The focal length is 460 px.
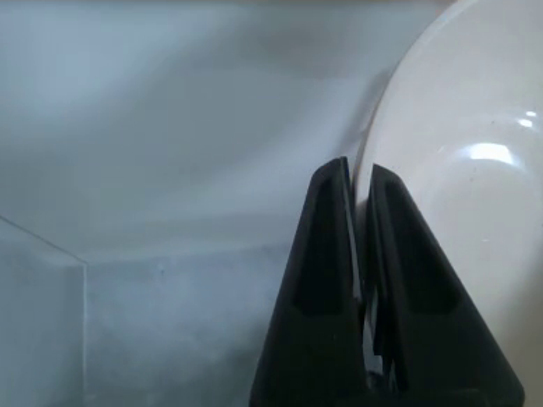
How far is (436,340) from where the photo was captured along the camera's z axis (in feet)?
0.216

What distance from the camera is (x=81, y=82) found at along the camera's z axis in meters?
0.208

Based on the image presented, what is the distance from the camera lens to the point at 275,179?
0.408m

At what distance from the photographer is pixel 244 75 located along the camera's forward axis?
0.222 metres

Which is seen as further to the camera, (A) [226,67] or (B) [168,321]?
(B) [168,321]

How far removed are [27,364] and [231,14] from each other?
60.5 cm

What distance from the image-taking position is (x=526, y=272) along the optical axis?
0.505 ft

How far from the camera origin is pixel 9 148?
0.873ft

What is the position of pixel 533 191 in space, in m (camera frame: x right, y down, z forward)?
(0.093, -0.004, 0.152)

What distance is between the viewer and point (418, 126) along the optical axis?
0.444 ft

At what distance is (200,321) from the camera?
0.816 m

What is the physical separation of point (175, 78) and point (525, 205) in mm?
159

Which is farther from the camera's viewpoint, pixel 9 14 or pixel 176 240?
pixel 176 240

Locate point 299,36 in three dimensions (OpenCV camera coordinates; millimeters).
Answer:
(12, -72, 194)

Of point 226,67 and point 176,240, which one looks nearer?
point 226,67

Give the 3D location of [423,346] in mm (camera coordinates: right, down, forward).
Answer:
(22, 21, 65)

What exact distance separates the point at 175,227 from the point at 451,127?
42.7 cm

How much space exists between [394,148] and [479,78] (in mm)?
35

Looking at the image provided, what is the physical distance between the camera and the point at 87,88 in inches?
8.43

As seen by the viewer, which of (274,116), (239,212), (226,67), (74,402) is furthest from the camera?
(74,402)

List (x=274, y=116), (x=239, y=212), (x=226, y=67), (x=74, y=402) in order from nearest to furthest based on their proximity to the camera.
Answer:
(x=226, y=67) → (x=274, y=116) → (x=239, y=212) → (x=74, y=402)

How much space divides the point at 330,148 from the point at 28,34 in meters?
0.223

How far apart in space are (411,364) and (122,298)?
810 millimetres
